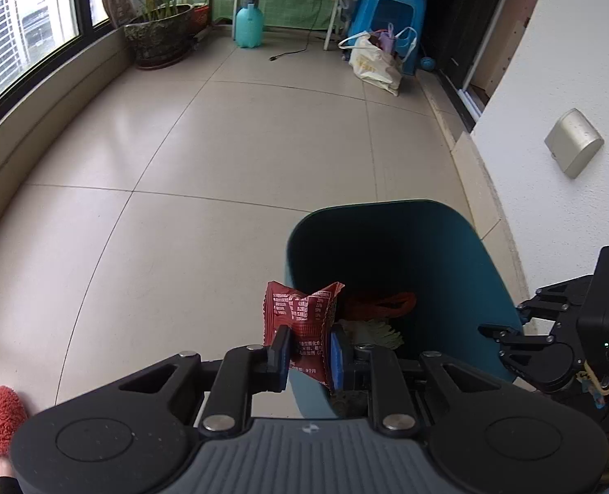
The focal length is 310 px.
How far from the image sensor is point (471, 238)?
0.316m

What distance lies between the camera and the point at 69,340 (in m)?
0.438

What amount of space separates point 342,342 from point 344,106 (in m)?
1.011

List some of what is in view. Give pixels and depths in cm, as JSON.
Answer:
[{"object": "red snack wrapper", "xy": [302, 322], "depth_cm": 14.0}]

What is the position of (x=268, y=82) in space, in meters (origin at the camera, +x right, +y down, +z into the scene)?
(-0.134, -0.612, 1.010)

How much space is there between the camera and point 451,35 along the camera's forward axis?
1.017 meters

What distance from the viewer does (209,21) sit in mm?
1213

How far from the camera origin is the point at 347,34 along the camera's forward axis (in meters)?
1.223

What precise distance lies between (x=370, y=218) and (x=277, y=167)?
0.471 metres

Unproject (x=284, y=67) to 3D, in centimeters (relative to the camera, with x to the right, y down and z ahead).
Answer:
(-8.7, -74.4, 110.1)

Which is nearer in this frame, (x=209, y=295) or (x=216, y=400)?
(x=216, y=400)

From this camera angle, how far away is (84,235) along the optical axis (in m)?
0.569

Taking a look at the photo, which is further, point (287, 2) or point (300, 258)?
point (287, 2)

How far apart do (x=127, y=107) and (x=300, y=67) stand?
702mm

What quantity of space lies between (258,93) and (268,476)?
108.8 cm

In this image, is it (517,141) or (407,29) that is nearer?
(517,141)

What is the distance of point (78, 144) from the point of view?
0.738m

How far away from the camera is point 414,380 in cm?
8.5
